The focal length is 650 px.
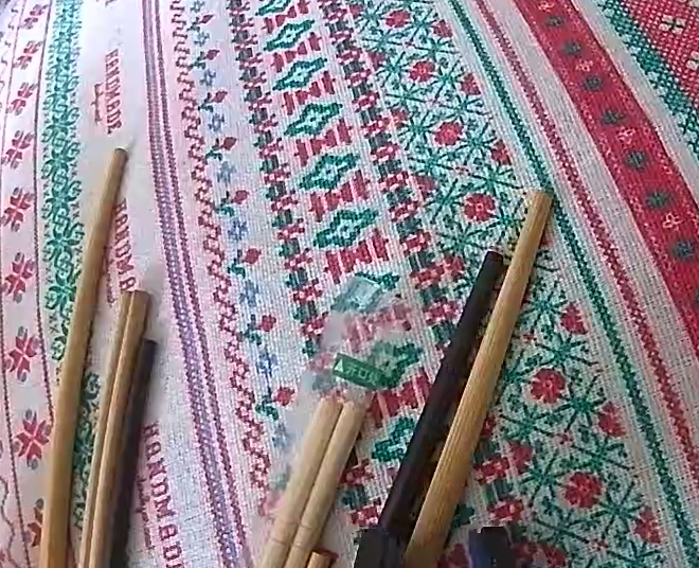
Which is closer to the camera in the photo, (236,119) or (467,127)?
(467,127)

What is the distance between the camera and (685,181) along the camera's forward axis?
4.91 inches

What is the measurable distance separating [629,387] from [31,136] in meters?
0.223

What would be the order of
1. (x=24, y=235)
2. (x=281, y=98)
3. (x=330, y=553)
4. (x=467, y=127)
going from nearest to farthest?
(x=330, y=553), (x=467, y=127), (x=281, y=98), (x=24, y=235)

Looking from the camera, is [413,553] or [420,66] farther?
[420,66]

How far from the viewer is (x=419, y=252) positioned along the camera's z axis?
146mm

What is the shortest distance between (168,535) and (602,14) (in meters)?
0.170

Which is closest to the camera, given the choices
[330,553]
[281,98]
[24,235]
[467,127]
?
[330,553]

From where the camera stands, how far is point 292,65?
0.598 feet

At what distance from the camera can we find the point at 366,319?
146 millimetres

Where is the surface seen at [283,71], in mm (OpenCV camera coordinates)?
(-20, -62, 183)

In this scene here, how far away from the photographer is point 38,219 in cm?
20.9

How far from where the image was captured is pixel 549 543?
113mm

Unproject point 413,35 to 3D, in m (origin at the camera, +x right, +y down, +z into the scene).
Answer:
(0.016, -0.068, 0.169)

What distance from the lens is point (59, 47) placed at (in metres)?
0.242

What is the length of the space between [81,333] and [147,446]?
43 mm

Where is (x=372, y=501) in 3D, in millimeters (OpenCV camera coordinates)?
(4, 45, 131)

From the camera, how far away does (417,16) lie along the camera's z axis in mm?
170

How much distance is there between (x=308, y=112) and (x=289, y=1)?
4.9cm

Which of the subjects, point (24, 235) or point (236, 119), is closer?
point (236, 119)

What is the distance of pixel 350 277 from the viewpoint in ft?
0.495

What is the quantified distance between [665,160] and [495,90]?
45mm

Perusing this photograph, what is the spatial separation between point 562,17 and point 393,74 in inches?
1.83
